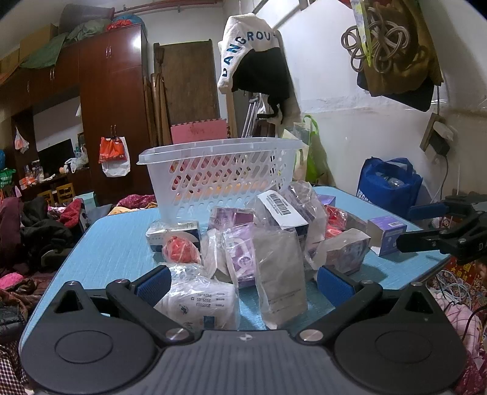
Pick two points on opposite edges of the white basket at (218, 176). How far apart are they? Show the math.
Real size ≈ 24.0 cm
Edge pixels: (153, 190), (292, 173)
Size in pixels = √((292 − 153)² + (190 − 173)²) = 140 px
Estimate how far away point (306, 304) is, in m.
0.173
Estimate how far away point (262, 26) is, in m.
1.160
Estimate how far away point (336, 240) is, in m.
0.214
